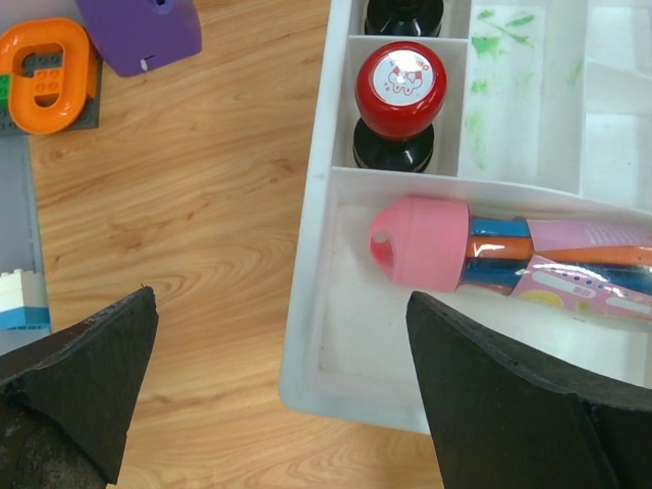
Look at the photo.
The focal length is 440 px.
Panning a tight window horizontally from the pink cap at pixel (419, 229) toward the purple stapler: is that a pan to the right or left?
=> left
Reading the image line by line, starting at the top like a page of text, which of the purple stapler or the pink cap at pixel (419, 229) comes earlier?
=> the purple stapler
If you're looking at the pink cap at pixel (419, 229) in the image and want to look at the purple stapler next, which way do you shift your gaze, right or left?
=> left
If something moved straight from the lens to each object at the same pace, which trip, to the purple stapler or the pink cap at pixel (419, 229), would be slower?
=> the purple stapler
Would the purple stapler need a longer hook than the pink cap at pixel (419, 229) to pull it in to the camera?
=> yes
